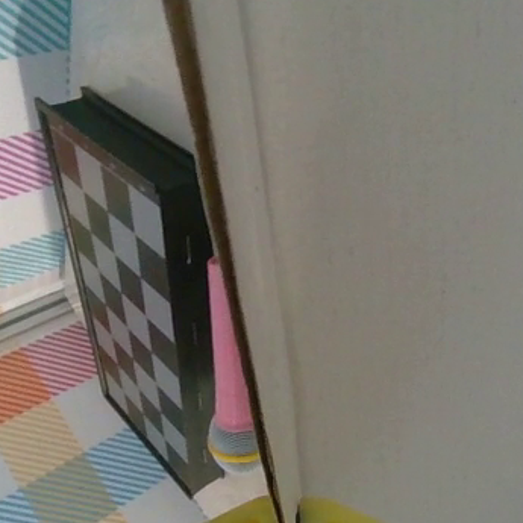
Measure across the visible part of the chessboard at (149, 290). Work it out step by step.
True span ~ 36.6 cm
Opposite edges: (108, 101), (193, 492)
Span in pixels = sqrt((193 - 108)**2 + (492 - 101)**2) = 400 px
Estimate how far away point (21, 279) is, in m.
0.764
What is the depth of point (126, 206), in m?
0.420
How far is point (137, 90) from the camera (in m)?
0.426
